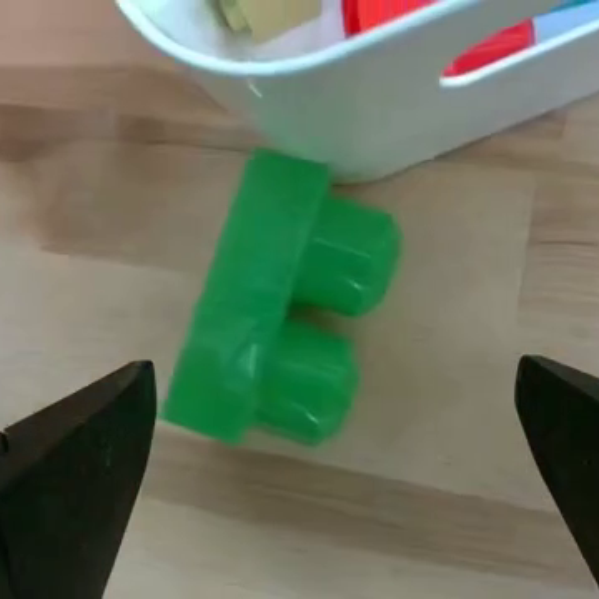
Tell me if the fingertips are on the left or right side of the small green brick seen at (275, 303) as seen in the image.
Right
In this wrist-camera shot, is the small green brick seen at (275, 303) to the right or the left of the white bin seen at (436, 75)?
Left
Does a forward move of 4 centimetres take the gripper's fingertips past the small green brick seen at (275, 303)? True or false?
True
